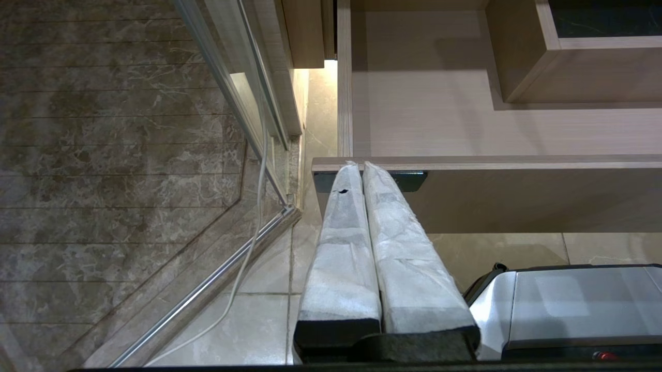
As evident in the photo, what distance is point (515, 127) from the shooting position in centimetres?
48.5

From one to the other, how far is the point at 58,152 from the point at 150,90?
23.2cm

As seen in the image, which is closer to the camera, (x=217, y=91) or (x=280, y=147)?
(x=280, y=147)

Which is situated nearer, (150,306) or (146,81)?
(150,306)

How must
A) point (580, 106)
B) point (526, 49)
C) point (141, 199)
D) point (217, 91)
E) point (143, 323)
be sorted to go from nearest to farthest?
1. point (526, 49)
2. point (580, 106)
3. point (143, 323)
4. point (141, 199)
5. point (217, 91)

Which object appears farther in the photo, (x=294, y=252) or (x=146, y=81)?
(x=146, y=81)

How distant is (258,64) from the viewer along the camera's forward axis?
460 millimetres

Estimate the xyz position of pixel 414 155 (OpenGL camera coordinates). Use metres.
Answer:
(0.126, 0.051, -0.474)

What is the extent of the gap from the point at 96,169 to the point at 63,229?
5.27 inches

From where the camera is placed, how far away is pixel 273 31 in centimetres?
45.3

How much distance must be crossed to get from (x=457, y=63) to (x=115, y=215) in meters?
0.686

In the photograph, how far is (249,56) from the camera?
0.405 metres

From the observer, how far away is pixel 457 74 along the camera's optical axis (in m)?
0.518

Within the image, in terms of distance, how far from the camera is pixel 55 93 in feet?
2.533

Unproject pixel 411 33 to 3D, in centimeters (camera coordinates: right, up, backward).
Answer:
(14.0, 25.7, -54.2)

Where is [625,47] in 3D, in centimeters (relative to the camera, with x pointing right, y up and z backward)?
(36.1, 17.2, -39.5)

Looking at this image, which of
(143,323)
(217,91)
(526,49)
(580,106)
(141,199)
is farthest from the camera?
(217,91)

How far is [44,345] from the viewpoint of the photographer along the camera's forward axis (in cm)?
58.9

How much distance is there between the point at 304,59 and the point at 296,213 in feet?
0.935

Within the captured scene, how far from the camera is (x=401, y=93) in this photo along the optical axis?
1.667ft

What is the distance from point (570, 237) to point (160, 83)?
3.076ft

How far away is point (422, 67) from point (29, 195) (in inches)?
31.32

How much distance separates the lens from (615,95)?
1.583 ft
